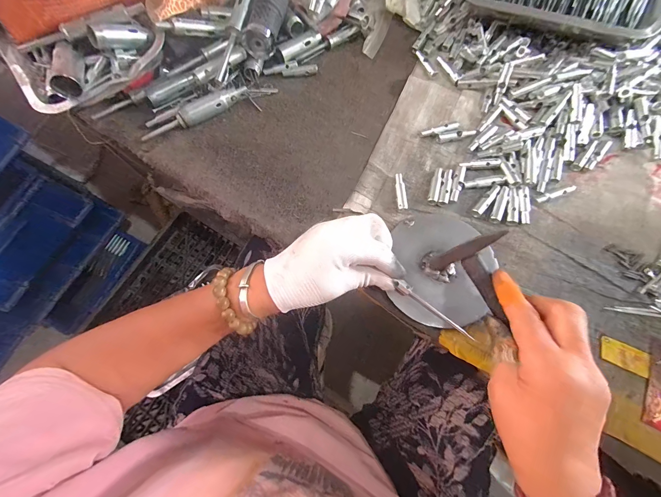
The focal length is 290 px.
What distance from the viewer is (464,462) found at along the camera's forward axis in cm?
36.1

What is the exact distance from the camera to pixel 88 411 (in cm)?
23.5

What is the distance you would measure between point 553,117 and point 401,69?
21.8 centimetres

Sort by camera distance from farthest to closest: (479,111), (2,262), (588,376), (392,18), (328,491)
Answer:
(2,262), (392,18), (479,111), (328,491), (588,376)

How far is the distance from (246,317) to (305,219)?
131 millimetres

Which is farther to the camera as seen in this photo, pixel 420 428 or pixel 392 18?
pixel 392 18

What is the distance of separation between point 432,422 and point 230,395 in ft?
0.94

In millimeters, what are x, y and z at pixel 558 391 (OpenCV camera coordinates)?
(159, 100, 200)

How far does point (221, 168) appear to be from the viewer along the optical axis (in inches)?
14.64

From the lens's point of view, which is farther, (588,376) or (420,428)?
(420,428)

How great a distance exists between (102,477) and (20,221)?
60.4 centimetres

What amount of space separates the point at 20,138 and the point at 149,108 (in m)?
0.40

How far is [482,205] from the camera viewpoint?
1.122 ft

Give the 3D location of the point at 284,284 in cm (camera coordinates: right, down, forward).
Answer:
(-4.3, 3.3, 26.7)

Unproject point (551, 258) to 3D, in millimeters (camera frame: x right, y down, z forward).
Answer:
(250, 11, 324)

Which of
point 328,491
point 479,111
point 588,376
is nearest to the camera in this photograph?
point 588,376

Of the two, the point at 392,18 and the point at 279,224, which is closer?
the point at 279,224

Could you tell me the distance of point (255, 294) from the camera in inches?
10.71

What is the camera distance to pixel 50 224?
62.1 cm

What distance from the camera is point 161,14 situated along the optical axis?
0.37 meters

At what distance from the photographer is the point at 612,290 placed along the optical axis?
310 millimetres

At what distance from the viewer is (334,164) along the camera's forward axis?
37.4cm

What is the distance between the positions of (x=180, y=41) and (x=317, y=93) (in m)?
0.20
